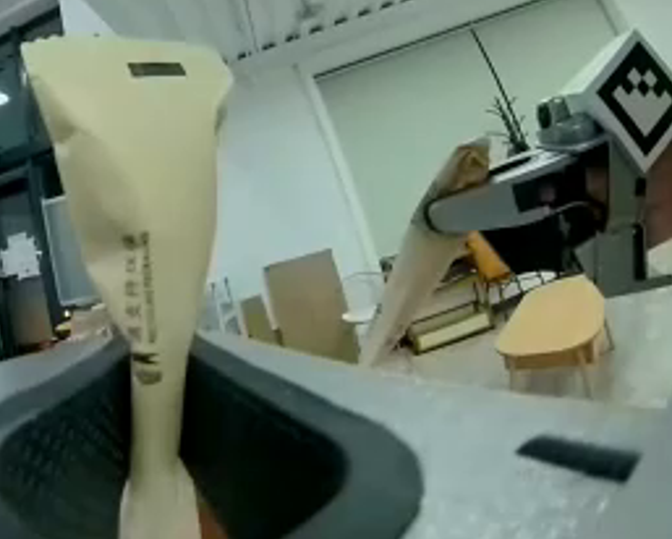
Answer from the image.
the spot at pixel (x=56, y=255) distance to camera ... 380.1 cm
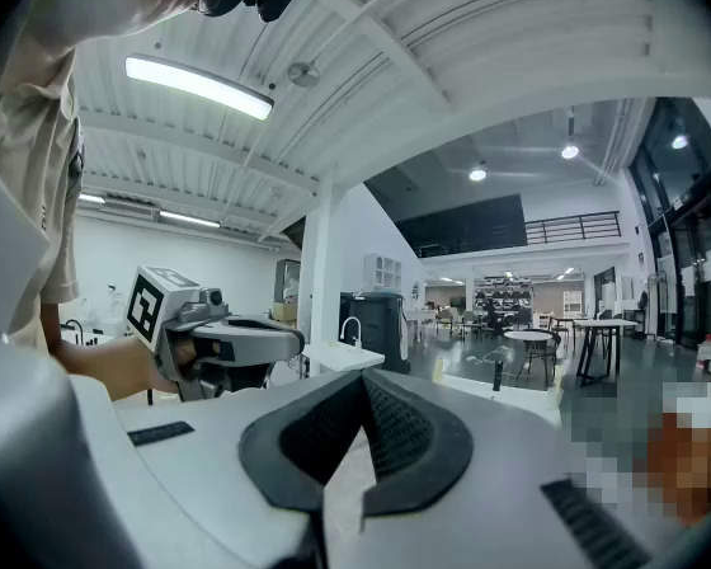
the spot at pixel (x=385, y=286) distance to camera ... 400.6 cm
